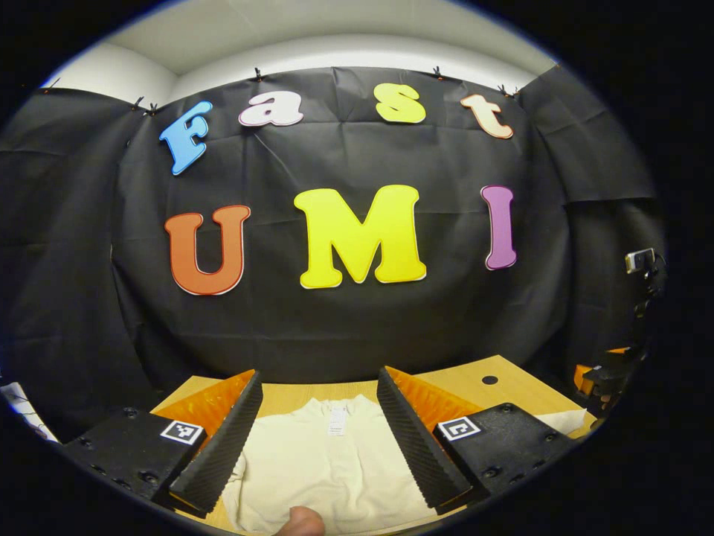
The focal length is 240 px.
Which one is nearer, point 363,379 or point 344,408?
point 344,408

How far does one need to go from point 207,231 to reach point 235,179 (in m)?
0.20

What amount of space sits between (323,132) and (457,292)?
68.5 centimetres

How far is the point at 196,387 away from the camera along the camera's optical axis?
54.2 cm

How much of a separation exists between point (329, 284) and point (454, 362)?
0.50 m

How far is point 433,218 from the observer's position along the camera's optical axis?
63.5 cm

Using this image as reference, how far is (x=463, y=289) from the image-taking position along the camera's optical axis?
663 mm

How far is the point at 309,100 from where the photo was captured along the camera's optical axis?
628 millimetres

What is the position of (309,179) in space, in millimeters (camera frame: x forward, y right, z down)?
(615, -125, -282)

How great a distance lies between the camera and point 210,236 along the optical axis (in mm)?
603

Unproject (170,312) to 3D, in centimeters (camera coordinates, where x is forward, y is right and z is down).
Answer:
(58.2, -59.5, 16.1)

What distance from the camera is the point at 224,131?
591 millimetres

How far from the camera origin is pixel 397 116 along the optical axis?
0.65 m

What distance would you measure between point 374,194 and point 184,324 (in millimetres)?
738

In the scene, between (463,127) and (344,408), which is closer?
(344,408)

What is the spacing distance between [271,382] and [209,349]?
9.23 inches

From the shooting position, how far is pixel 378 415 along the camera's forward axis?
46.5 centimetres

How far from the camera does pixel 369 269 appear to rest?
0.63 meters

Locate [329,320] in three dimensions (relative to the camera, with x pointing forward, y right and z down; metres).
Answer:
(0.633, -0.072, 0.163)

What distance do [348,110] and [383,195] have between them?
38.3cm
